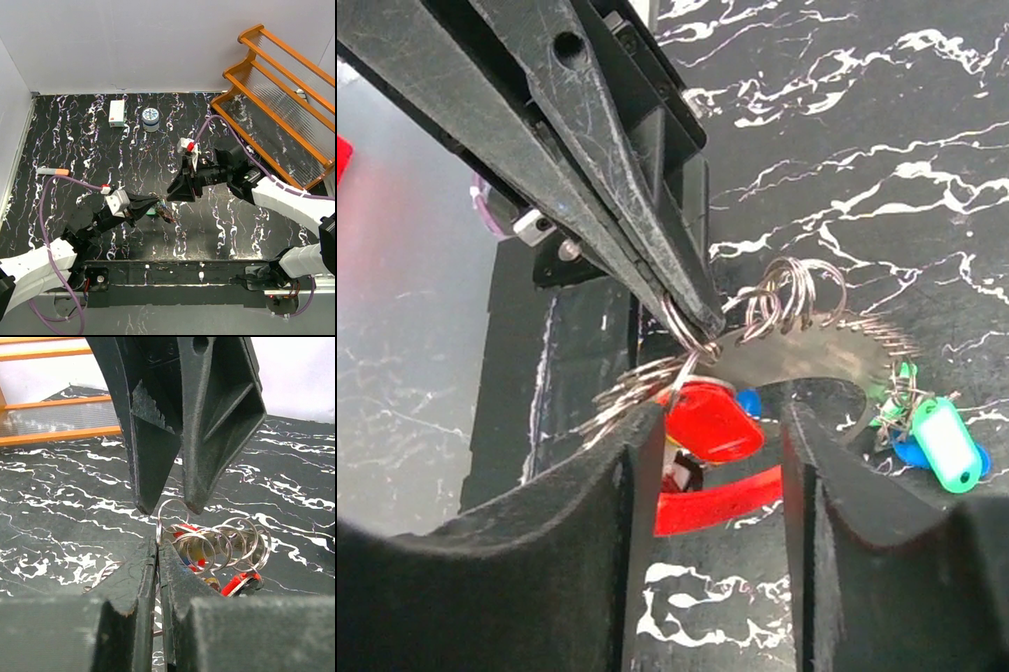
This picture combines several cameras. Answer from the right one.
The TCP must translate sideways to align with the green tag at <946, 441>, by 89 mm to the right.
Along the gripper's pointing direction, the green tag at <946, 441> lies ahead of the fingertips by 45 mm.
